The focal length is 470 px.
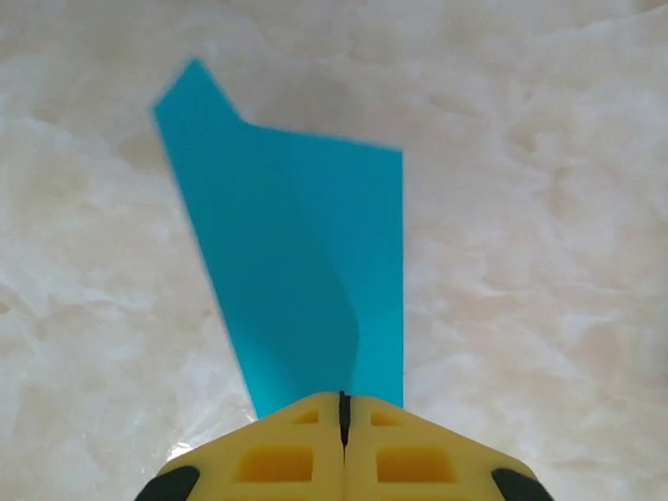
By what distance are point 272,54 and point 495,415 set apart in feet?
0.59

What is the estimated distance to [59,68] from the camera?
0.607 feet

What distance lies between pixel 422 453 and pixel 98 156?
0.17m

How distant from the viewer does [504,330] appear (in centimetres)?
19.8

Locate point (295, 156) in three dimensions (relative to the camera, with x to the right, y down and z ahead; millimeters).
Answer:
(-16, -39, 192)

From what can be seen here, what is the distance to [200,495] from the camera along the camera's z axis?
59 mm

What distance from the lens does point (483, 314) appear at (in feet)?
0.65

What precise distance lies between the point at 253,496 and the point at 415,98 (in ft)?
0.55

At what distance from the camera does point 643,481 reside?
204 mm

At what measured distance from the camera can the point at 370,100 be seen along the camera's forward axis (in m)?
0.19

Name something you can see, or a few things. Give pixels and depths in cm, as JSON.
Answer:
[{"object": "paper plane", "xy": [302, 258], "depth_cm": 19.5}]

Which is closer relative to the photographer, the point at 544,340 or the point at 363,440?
the point at 363,440

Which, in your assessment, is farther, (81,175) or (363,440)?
(81,175)

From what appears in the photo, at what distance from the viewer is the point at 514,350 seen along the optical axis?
0.20 m

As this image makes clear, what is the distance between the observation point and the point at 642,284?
0.20 metres

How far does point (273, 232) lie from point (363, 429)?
0.13 metres

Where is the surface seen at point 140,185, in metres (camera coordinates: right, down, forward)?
(-0.078, -0.026, 0.189)
